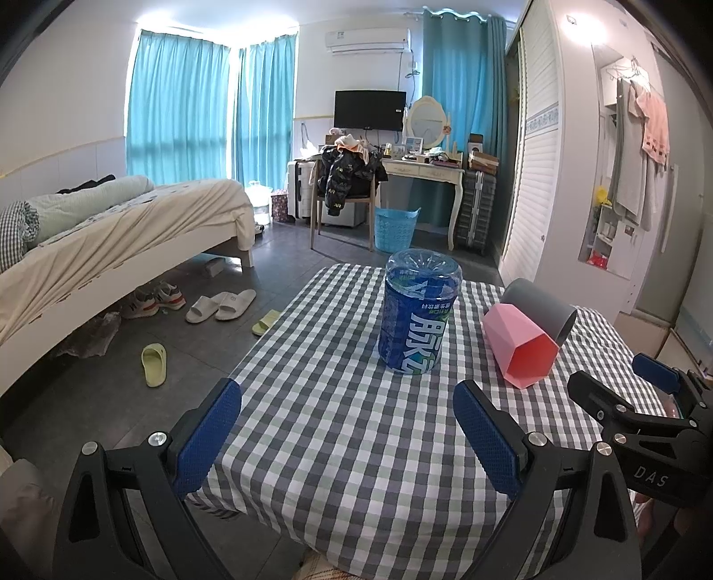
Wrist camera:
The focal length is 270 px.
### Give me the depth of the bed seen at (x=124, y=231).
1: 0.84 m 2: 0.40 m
1

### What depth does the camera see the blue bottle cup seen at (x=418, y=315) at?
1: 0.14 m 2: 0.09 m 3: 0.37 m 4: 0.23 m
4

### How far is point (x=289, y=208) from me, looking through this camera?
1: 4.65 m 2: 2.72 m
2

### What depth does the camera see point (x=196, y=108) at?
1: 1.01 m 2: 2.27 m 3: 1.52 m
2

